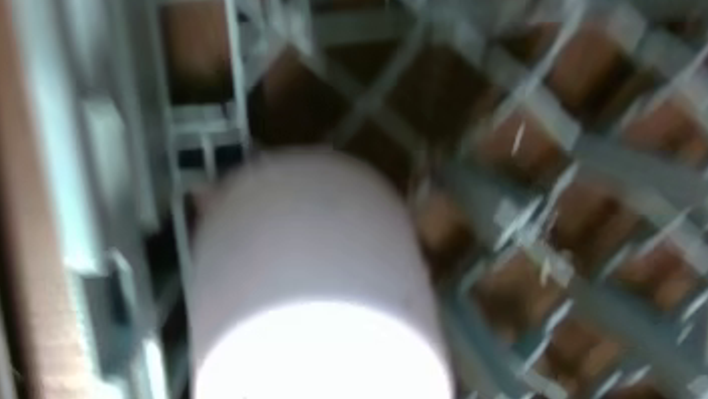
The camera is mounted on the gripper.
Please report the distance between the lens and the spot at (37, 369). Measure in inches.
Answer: 10.1 in
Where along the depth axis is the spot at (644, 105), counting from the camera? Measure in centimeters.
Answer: 24.6 cm
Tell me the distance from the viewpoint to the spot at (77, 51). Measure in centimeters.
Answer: 14.9 cm
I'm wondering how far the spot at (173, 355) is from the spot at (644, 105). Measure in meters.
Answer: 0.185 m
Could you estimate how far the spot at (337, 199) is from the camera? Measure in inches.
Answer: 7.0 in
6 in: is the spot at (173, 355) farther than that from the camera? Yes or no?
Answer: yes
